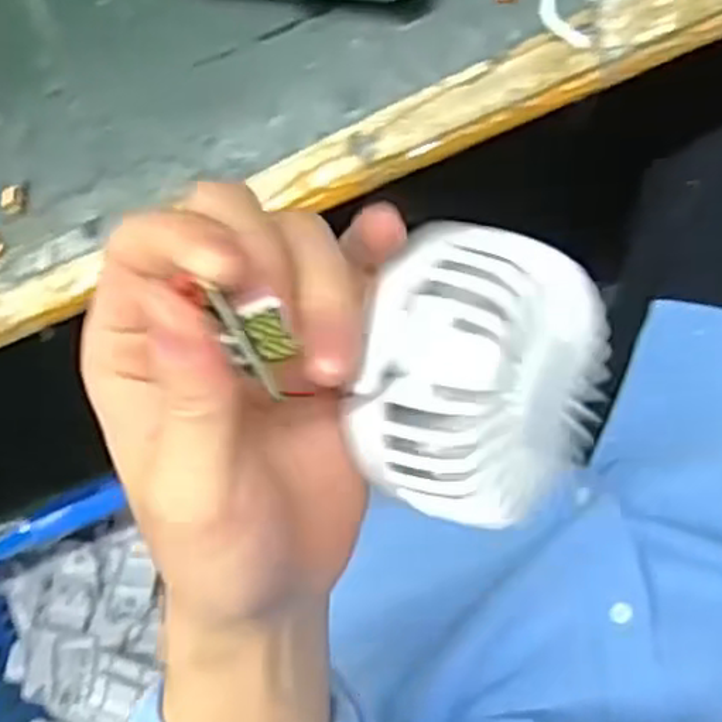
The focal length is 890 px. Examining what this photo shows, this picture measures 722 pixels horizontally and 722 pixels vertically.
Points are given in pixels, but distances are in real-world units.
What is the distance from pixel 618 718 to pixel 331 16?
1.110 feet

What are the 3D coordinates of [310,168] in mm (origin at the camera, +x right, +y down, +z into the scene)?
(-20, -80, 384)

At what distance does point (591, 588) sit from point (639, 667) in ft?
0.153

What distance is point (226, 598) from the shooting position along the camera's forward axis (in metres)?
0.229

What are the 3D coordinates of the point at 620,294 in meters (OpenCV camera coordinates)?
(0.161, -0.040, 0.540)

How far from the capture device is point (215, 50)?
38.1cm

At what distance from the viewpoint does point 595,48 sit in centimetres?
35.8

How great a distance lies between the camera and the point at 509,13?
0.364 metres

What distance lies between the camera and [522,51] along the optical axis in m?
0.364

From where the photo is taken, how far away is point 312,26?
0.376 m

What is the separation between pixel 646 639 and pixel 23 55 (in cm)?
39.0

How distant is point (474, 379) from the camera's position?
23.4cm

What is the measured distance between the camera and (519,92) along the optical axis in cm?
36.7

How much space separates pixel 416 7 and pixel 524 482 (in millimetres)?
215

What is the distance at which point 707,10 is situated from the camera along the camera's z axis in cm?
35.2

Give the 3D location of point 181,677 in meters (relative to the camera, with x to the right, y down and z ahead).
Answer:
(-0.054, 0.098, 0.278)
